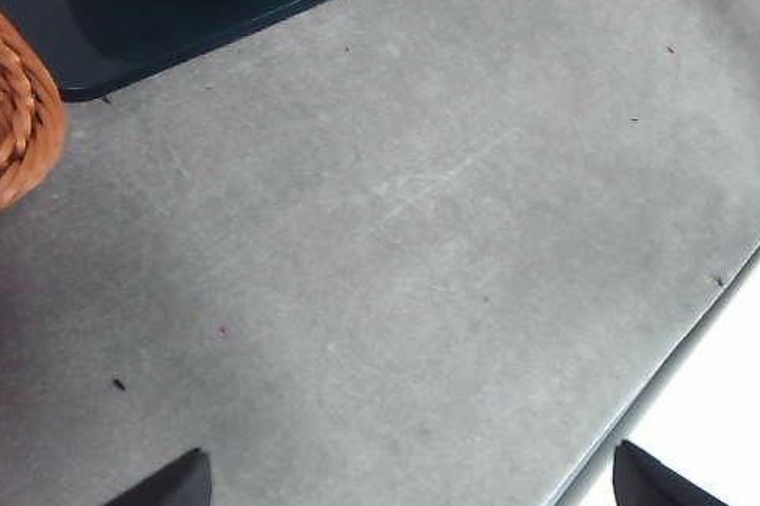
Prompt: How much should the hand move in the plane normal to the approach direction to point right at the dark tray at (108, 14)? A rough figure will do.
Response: 13 centimetres left and 8 centimetres up

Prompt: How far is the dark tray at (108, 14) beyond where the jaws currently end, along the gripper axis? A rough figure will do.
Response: 23 centimetres

